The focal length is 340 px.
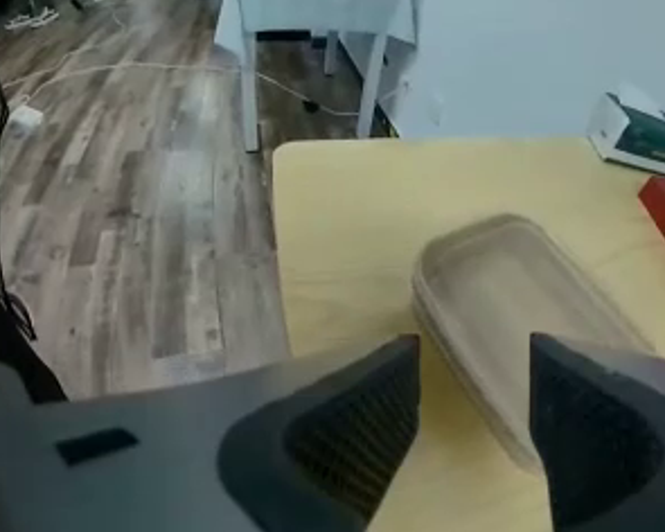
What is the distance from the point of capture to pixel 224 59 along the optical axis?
2.021 meters

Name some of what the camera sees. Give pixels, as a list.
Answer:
- container (510,300)

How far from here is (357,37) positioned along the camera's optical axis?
67.66 inches

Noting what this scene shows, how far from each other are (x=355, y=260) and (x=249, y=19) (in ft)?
3.563

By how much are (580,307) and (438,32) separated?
1124 millimetres

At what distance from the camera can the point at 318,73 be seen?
196.1 centimetres

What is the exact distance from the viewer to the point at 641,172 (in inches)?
12.75

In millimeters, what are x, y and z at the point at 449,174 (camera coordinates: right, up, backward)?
(112, 88, -314)

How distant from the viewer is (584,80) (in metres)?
0.474

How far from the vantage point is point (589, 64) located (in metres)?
0.451

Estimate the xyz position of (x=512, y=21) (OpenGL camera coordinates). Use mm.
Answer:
(409, 607, -616)

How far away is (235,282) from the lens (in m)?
1.135

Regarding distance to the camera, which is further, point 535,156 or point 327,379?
point 535,156

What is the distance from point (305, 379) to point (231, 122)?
1754 millimetres

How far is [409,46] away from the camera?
3.824 feet

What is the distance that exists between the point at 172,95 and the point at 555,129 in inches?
74.25

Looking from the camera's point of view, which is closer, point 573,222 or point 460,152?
point 573,222

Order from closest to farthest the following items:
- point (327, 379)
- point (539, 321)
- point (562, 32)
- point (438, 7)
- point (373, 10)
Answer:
1. point (327, 379)
2. point (539, 321)
3. point (562, 32)
4. point (438, 7)
5. point (373, 10)
